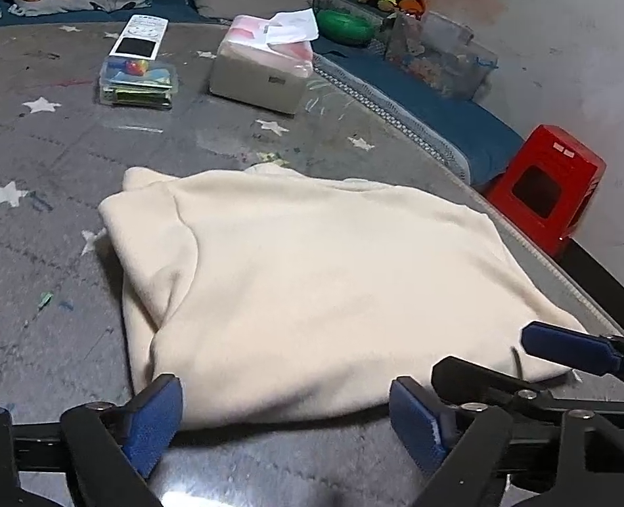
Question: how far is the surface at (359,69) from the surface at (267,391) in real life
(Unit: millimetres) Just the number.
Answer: 1761

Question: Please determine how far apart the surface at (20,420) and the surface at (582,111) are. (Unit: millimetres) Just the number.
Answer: 2074

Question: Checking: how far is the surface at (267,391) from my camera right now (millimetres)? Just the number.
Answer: 178

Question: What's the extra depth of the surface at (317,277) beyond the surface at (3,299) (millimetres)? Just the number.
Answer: 47

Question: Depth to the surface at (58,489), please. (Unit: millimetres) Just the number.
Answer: 136

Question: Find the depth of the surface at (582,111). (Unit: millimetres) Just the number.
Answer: 1707

